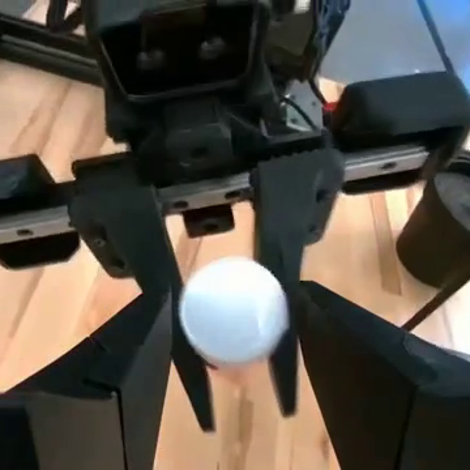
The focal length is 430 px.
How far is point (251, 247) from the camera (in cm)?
44.1
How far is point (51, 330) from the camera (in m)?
0.341
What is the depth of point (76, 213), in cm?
14.0
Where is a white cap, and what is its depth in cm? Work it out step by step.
Location: (234, 300)
Edges: (209, 264), (257, 359)
Span in pixels = √((257 − 209)² + (359 − 264)²) = 106 px
Actual span ≈ 2.7 cm
Distance from the camera = focal length × actual span / span in pixels = 430 × 2.7 / 106 = 11.0 cm
